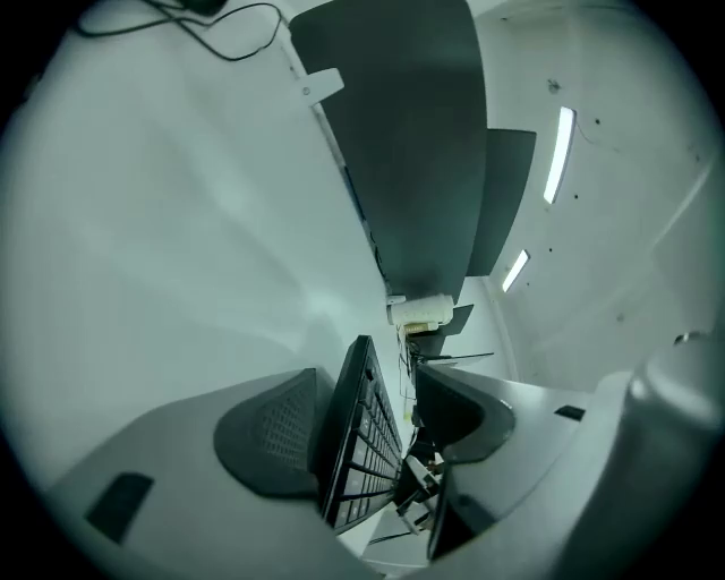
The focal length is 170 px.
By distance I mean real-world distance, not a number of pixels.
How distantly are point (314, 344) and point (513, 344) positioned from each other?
4818 mm

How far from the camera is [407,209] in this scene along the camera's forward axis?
31.2 centimetres

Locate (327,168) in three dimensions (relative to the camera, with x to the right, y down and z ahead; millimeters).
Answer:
(-56, -174, 222)

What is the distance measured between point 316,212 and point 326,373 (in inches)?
6.62

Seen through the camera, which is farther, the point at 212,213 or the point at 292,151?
the point at 292,151

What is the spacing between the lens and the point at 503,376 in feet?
9.86

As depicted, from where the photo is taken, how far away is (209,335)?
0.197 feet

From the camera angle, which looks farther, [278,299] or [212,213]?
[278,299]

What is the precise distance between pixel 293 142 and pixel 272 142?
43mm

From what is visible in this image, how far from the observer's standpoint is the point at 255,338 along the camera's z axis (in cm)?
8.6

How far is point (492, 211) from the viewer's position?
0.42 meters

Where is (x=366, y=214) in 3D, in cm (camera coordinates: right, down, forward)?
(0.1, -14.4, 33.1)

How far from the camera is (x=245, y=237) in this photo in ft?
0.29

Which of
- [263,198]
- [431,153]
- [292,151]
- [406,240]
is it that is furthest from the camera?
[406,240]

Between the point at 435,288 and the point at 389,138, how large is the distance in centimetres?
43.6

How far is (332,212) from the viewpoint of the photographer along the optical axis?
22.0 centimetres

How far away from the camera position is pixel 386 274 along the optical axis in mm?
490
